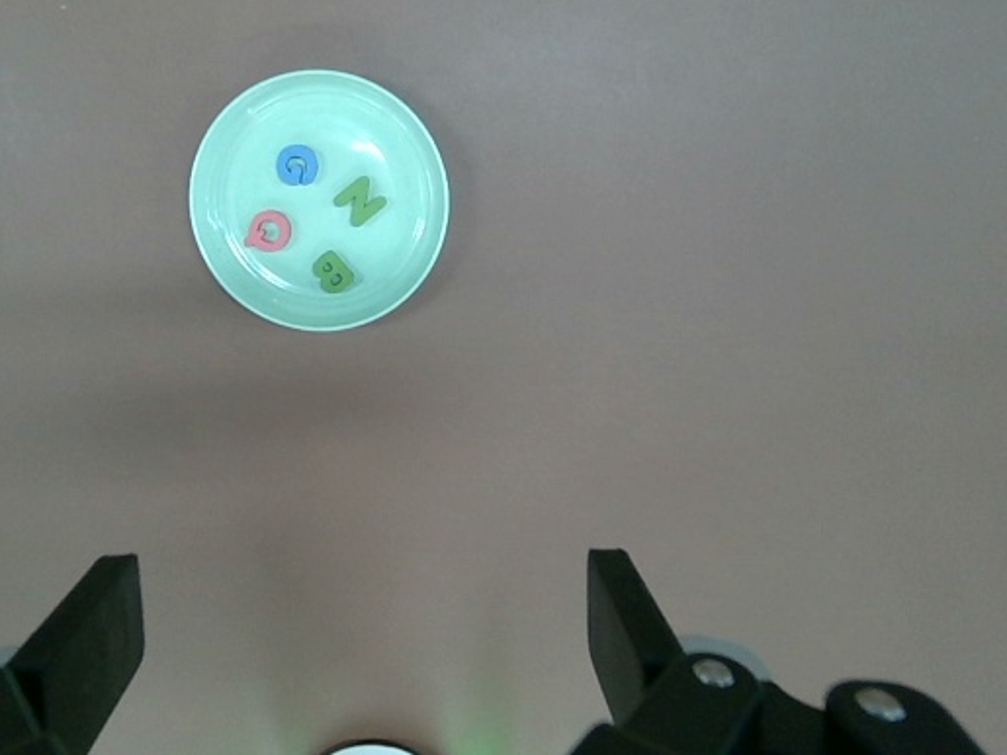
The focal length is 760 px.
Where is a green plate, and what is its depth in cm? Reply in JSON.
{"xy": [229, 159], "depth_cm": 58.6}
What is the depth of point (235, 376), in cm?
62.7
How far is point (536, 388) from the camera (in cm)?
62.4
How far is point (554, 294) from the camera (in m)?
0.610
